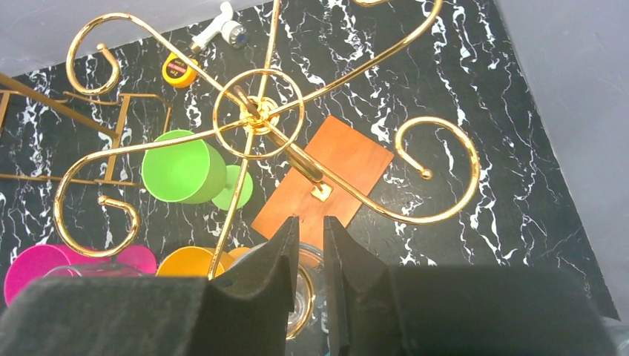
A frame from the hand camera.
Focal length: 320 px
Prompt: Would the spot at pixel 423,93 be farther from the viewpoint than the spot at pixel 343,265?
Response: yes

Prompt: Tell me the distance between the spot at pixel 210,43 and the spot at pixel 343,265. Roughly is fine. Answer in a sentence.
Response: The actual distance between the spot at pixel 210,43 and the spot at pixel 343,265 is close to 596 millimeters.

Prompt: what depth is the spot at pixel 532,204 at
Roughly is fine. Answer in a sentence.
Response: In this image, the depth of the spot at pixel 532,204 is roughly 463 millimeters.

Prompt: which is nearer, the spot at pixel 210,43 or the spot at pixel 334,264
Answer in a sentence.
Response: The nearer to the camera, of the spot at pixel 210,43 and the spot at pixel 334,264, is the spot at pixel 334,264.

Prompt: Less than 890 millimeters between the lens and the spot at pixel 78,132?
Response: yes

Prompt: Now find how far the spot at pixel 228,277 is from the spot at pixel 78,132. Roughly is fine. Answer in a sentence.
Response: The direct distance between the spot at pixel 78,132 and the spot at pixel 228,277 works out to 657 millimeters.

